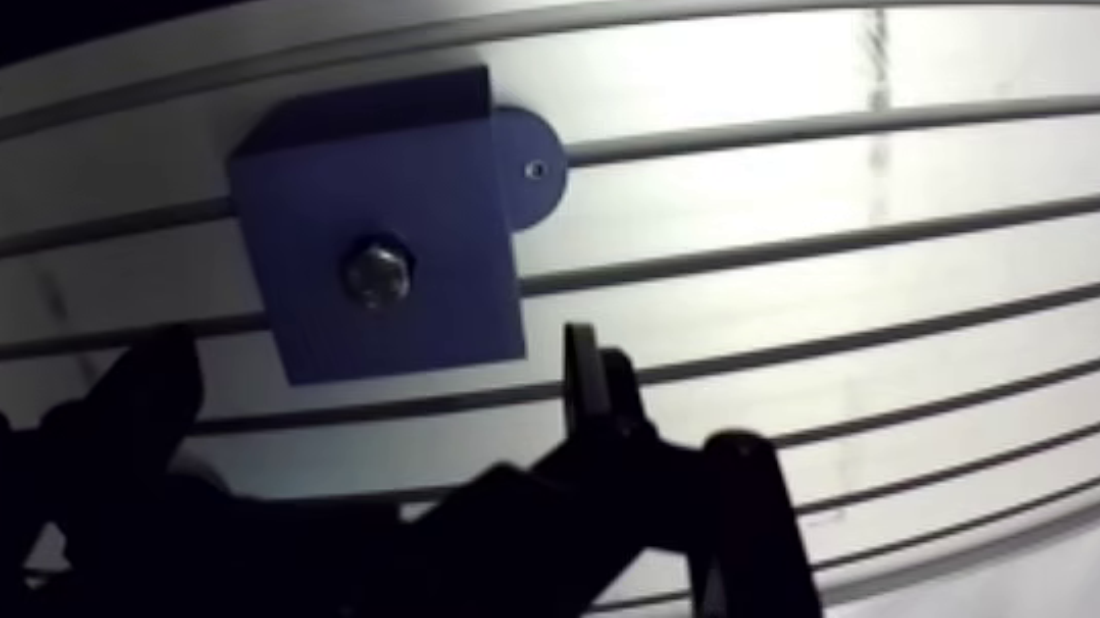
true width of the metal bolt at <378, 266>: 18 mm.
